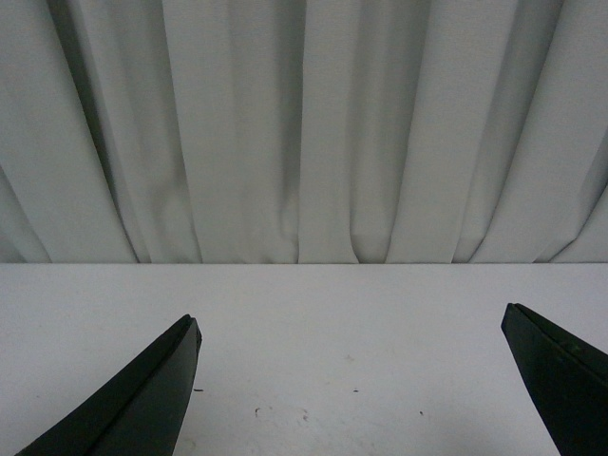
The distance from the camera to the spot at pixel (349,287) comes out to 0.520m.
Straight-line distance, the spot at pixel (185,304) to the spot at pixel (23,328): 0.193m.
The actual distance between the spot at pixel (436,287) and the spot at pixel (41,369) is close to 0.485m.
The photo places the spot at pixel (436,287) at a depth of 0.517m.
The distance from the spot at pixel (84,275) to the spot at pixel (349,287) is 0.381m.
Seen from the camera, the spot at pixel (23,328) lies at a depth of 0.457m.
Seen from the camera, the spot at pixel (185,304) lies at a depth of 0.492m.
By my estimate, the spot at pixel (41,369) is 0.407m from the camera.
